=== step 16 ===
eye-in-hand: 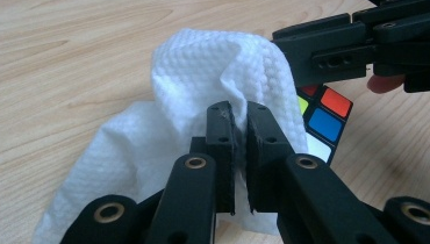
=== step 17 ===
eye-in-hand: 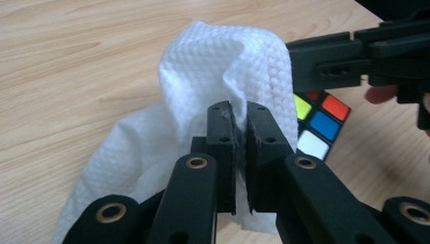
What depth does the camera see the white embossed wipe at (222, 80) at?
Approx. 8.6 centimeters.

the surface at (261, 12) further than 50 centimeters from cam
No.

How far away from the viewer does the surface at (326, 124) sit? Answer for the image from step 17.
Approx. 13.9 centimeters.

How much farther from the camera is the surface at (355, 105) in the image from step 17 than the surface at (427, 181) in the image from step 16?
5.3 centimeters.

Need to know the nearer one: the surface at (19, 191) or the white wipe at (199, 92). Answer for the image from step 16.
The white wipe at (199, 92).

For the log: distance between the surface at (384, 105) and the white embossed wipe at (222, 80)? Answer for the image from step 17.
Approx. 24.1 centimeters.

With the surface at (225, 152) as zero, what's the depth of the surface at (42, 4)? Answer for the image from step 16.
Approx. 13.4 centimeters.

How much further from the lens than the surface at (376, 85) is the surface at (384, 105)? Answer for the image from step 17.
Approx. 13.2 centimeters.

